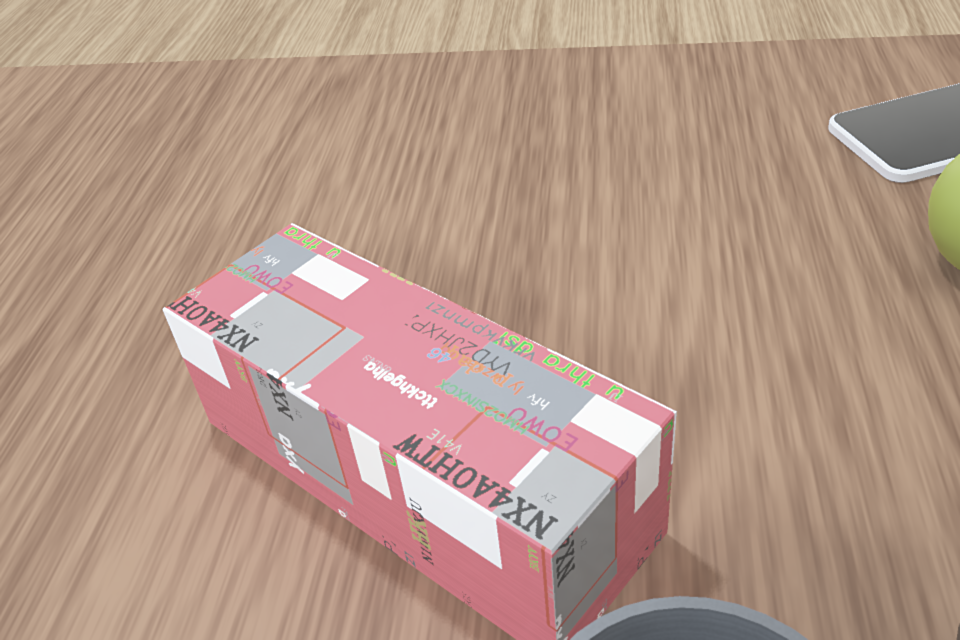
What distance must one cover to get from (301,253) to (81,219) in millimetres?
235

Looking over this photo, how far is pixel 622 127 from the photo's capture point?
58.7 cm

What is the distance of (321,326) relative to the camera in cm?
36.2

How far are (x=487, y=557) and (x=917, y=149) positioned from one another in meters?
0.370

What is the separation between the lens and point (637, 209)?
52.0 centimetres

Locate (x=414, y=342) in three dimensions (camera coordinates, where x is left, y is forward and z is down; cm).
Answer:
(2.5, 35.1, 0.8)

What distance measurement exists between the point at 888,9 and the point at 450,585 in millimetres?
2238

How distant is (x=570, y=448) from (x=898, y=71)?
0.439 metres

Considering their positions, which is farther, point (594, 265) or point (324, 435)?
point (594, 265)

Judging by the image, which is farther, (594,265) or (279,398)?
(594,265)

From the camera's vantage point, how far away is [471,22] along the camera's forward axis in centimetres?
233.6

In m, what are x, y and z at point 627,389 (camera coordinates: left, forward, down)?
(-0.051, 0.323, 0.024)

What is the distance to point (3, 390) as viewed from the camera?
0.455m

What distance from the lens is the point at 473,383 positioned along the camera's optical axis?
332 mm

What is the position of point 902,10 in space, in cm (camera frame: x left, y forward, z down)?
(-98.5, 217.6, -72.2)

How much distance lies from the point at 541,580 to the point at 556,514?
0.074 ft

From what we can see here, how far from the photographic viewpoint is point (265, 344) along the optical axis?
0.357 metres

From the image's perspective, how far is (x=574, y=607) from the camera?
1.017 feet

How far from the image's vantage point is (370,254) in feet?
1.677

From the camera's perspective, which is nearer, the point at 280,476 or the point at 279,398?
the point at 279,398

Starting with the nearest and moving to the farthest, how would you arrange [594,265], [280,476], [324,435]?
[324,435] → [280,476] → [594,265]

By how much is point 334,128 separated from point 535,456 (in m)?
0.376

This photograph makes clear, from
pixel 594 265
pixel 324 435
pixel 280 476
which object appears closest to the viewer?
pixel 324 435
